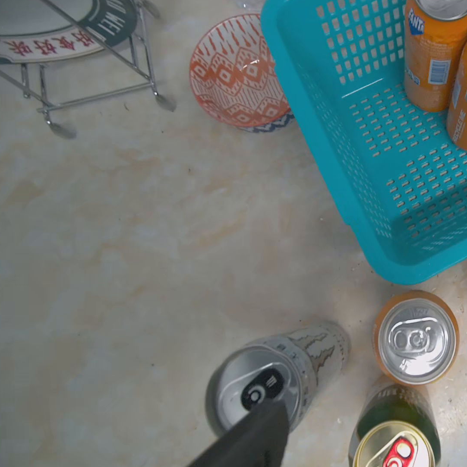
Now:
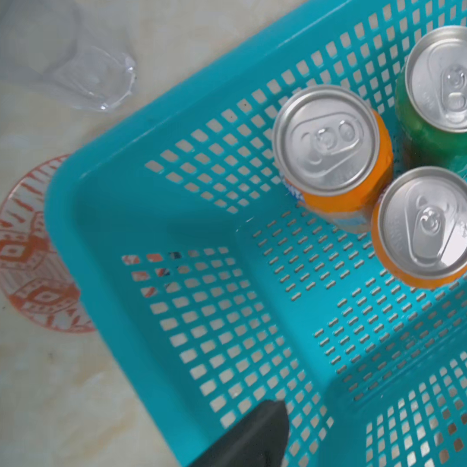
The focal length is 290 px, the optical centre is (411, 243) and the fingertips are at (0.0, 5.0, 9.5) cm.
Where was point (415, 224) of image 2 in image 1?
out of view
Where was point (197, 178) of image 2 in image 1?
[336, 35]
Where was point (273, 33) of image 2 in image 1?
out of view
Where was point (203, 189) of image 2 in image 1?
[335, 49]
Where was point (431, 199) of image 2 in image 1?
out of view
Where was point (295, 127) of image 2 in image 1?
out of view
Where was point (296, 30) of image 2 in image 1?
out of view
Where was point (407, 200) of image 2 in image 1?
out of view
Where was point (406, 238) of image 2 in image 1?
out of view
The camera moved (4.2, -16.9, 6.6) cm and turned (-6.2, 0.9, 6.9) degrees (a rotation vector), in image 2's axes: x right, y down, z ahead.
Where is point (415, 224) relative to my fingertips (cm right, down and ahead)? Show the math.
Same point in image 1: out of view, so can't triangulate
Depth by eye ~ 14.8 cm
Right of the camera = (x - centre x) * depth / focal length = (415 - 411) * 14.8 / 290 = 0.2 cm
Down from the camera = (y - centre y) * depth / focal length = (224 - 243) * 14.8 / 290 = -1.0 cm
From the fingertips = (right, down, depth) - fingertips = (0.2, -1.0, 14.8) - (0.0, 5.0, 9.5) = (0.2, -6.0, 5.3) cm
Would closing now pinch that exact spot? no
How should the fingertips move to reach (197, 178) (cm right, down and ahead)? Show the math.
Same point in image 1: (336, 35)
Lens distortion: small, but non-square pixels can throw off triangulation
Depth by eye ~ 19.6 cm
Right of the camera ~ -14.6 cm
Down from the camera ~ -4.2 cm
From the fingertips = (right, down, depth) - fingertips = (-14.6, -4.2, 19.6) - (0.0, 5.0, 9.5) = (-14.6, -9.2, 10.1) cm
Would closing now pinch that exact spot? no
